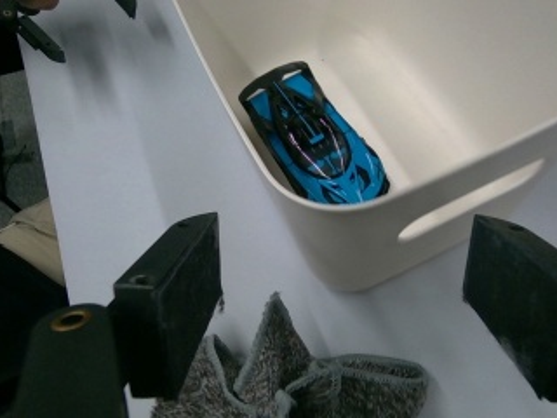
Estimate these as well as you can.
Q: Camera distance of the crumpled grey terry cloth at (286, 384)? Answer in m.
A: The crumpled grey terry cloth at (286, 384) sits about 0.206 metres away.
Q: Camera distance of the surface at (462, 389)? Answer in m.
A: The surface at (462, 389) sits about 0.226 metres away.
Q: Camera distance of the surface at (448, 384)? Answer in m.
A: The surface at (448, 384) sits about 0.229 metres away.
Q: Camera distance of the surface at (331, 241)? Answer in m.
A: The surface at (331, 241) sits about 0.170 metres away.
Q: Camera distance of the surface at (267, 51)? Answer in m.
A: The surface at (267, 51) sits about 0.377 metres away.
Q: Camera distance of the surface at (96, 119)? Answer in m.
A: The surface at (96, 119) sits about 0.397 metres away.
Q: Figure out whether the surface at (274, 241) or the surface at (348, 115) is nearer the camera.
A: The surface at (274, 241) is closer.
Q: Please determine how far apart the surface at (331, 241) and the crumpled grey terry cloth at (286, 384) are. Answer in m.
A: Around 0.091 metres.
